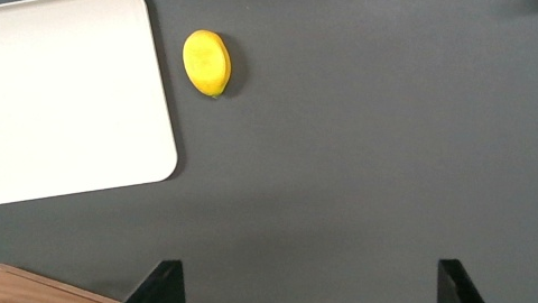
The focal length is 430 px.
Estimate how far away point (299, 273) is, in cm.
62.2
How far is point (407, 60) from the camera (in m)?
0.58
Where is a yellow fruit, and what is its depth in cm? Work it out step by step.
Position in the image: (207, 63)
Edge pixels: (195, 32), (219, 94)
Apparent span = √((219 − 195)² + (94 − 32)²) = 66 px
True span ≈ 8.3 cm
Distance = focal length × true span / apparent span = 430 × 8.3 / 66 = 54.1 cm
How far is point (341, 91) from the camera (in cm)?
58.4
